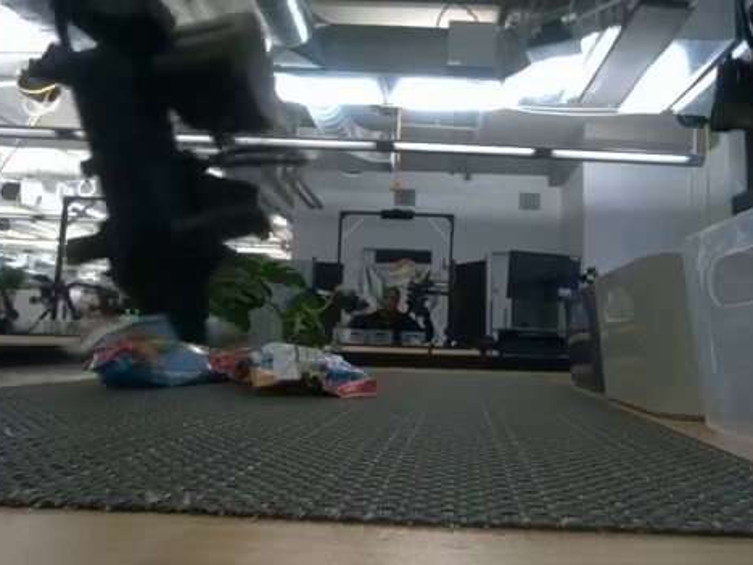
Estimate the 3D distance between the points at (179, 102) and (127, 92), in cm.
3.5
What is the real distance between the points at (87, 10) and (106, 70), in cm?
4.7
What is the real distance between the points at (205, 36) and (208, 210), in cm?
12.0
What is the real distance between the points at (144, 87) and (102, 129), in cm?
3.9
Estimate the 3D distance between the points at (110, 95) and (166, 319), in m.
0.158
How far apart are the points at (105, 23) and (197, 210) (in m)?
0.152
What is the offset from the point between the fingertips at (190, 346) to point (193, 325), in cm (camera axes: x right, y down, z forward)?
0.8, -1.7, -1.3
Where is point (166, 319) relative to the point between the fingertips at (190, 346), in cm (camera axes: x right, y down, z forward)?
-1.4, -2.1, -0.8
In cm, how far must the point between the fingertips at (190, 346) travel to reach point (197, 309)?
3.4
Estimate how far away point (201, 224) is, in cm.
31.4
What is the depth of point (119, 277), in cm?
37.4
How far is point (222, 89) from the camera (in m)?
0.339
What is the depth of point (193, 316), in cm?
38.7
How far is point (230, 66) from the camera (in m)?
0.334
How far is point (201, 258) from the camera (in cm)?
36.7
